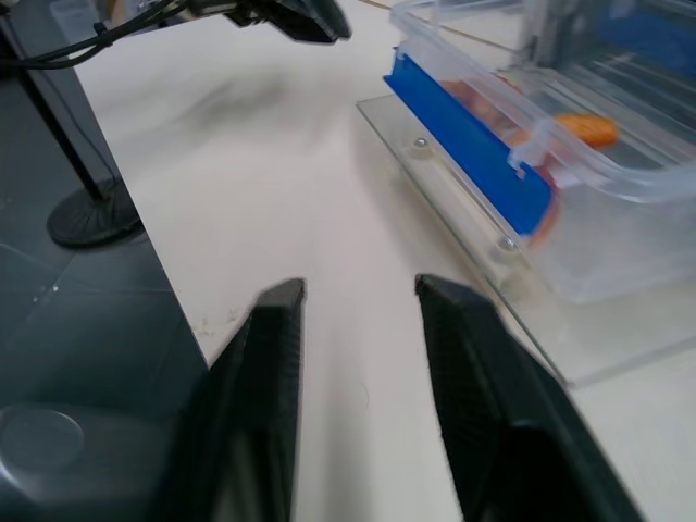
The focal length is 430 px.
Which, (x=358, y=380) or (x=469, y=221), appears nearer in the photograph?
(x=358, y=380)

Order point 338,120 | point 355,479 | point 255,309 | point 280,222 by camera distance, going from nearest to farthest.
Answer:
point 255,309
point 355,479
point 280,222
point 338,120

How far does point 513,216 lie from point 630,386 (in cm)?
8.3

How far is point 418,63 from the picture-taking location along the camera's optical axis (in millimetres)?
242

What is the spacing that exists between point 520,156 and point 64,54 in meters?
0.397

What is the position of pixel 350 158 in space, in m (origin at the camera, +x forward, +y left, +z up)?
(0.311, -0.006, 0.073)

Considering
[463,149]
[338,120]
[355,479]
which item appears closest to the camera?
[355,479]

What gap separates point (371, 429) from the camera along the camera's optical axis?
0.564 ft

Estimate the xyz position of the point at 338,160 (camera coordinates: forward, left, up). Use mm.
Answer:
(311, 2, 71)

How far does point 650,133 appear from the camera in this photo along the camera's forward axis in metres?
0.263

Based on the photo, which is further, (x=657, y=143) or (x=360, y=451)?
(x=657, y=143)

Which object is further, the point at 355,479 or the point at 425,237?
the point at 425,237

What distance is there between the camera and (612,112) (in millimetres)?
284

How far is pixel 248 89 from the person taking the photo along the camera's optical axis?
16.12 inches

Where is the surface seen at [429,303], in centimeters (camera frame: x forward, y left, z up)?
(9.0, -1.8, -0.9)

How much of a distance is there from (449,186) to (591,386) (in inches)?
5.69

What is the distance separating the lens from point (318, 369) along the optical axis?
0.194m

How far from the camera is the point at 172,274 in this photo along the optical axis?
249 mm

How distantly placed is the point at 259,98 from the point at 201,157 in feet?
0.316

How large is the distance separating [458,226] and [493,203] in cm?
5.8

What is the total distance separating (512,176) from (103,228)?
127.5 cm

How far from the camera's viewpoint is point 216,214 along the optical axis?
284 mm

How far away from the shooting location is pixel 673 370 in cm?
17.5
